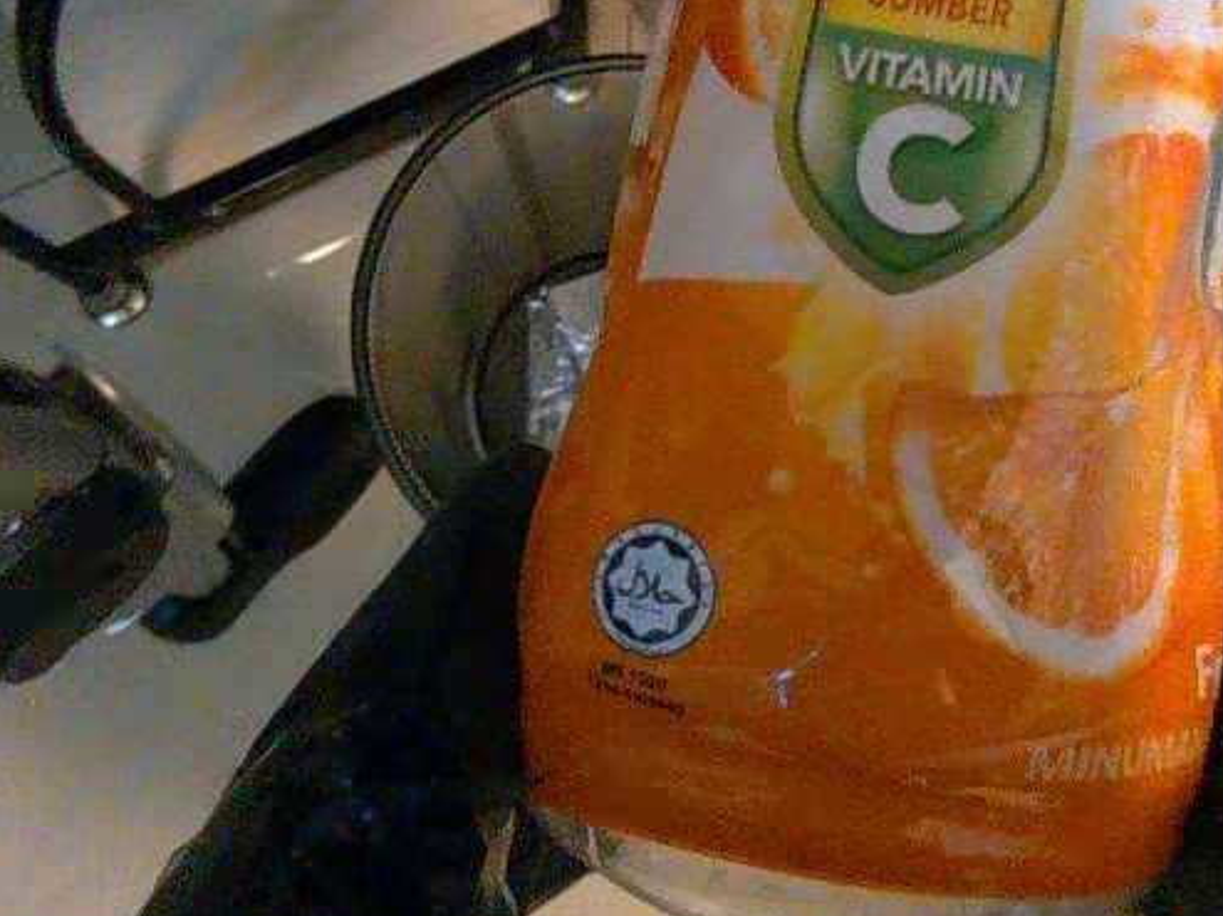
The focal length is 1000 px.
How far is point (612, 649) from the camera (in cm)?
6.5
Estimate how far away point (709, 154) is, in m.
0.067
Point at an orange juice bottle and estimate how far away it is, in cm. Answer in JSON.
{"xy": [877, 580], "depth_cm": 6.2}
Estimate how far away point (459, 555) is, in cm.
7.3
